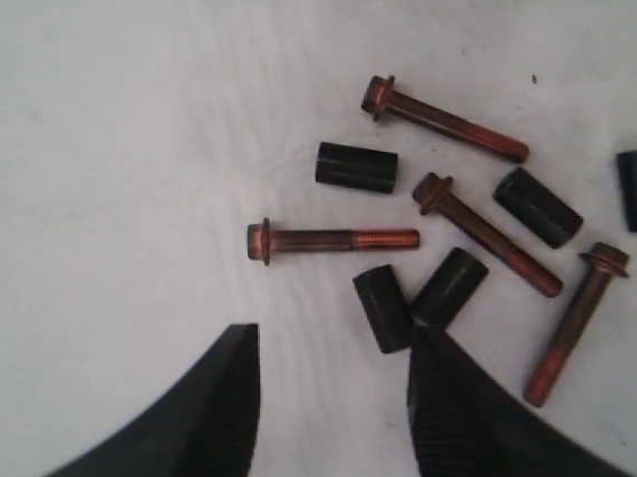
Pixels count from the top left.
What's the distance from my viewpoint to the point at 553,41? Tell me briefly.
I'd estimate 0.260m.

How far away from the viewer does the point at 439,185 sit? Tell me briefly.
Its depth is about 0.233m.

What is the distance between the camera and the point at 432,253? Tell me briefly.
Maybe 0.253m.

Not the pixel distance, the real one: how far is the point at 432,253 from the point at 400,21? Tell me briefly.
approx 0.110m

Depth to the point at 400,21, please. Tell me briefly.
0.257m.

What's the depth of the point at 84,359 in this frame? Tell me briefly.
It's about 0.248m away.

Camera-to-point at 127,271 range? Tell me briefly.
0.250m from the camera.

